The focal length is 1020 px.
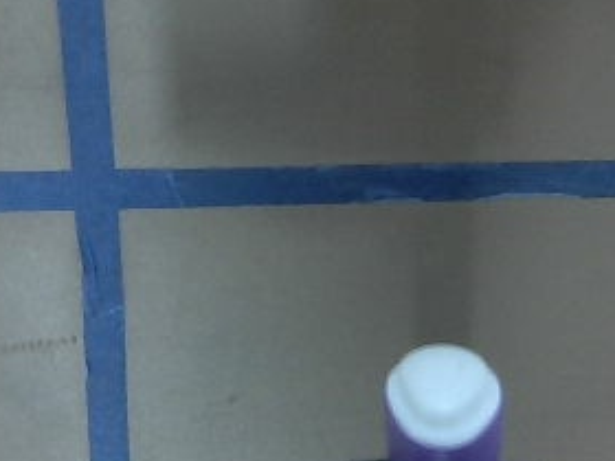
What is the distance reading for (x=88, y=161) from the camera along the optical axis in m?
0.243

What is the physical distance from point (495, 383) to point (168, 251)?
132 mm

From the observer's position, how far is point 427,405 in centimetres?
13.4

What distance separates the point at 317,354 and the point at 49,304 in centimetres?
6.8

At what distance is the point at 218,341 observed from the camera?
0.263 meters

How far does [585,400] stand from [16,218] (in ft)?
0.514

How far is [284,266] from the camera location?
257mm

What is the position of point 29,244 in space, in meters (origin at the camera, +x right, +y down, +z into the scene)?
(-0.067, 0.003, 0.249)

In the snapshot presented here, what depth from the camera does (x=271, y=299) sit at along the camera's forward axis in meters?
0.260

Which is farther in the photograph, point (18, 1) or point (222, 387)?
point (222, 387)

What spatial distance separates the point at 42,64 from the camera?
234mm

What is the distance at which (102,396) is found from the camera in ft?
0.872

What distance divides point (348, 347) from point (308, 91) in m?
0.069

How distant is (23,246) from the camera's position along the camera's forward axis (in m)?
0.250

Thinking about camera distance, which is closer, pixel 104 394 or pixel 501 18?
pixel 501 18

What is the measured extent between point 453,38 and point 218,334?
3.74 inches

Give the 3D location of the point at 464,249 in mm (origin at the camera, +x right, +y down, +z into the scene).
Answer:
(40, 5, 259)

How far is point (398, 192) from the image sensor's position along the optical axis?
0.252 metres

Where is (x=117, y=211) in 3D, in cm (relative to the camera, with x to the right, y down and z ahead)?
(-4.6, -0.5, 24.8)
